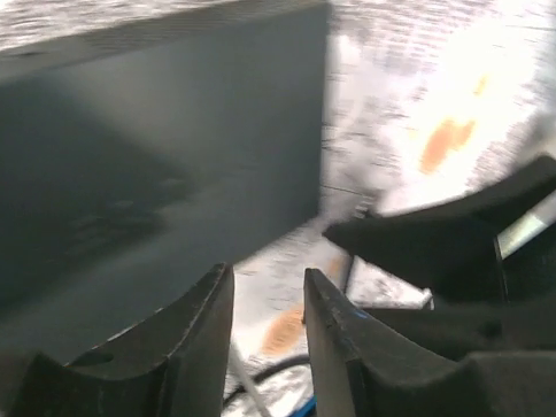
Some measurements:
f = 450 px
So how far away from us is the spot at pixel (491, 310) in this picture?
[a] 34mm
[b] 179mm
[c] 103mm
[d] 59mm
b
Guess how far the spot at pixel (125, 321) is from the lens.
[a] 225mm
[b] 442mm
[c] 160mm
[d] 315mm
c
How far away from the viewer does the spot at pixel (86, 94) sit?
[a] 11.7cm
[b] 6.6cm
a
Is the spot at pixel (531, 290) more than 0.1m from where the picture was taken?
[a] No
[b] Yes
b
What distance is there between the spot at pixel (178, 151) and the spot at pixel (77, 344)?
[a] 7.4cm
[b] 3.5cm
a
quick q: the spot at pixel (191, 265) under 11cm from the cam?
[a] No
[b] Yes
a
